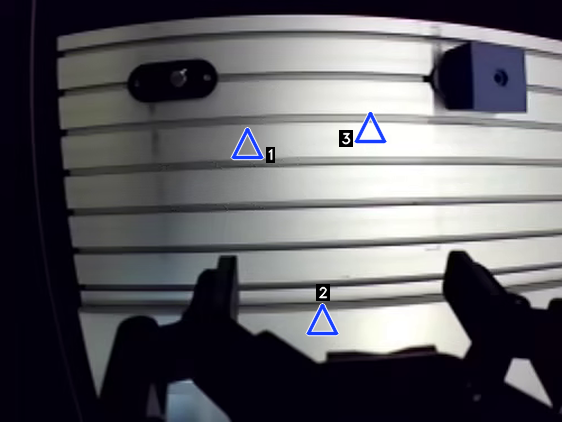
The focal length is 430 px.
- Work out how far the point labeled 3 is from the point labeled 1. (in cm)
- 14.5 cm
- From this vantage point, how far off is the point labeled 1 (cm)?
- 49.0 cm
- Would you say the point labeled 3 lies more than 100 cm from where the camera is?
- no
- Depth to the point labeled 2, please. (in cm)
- 52.0 cm
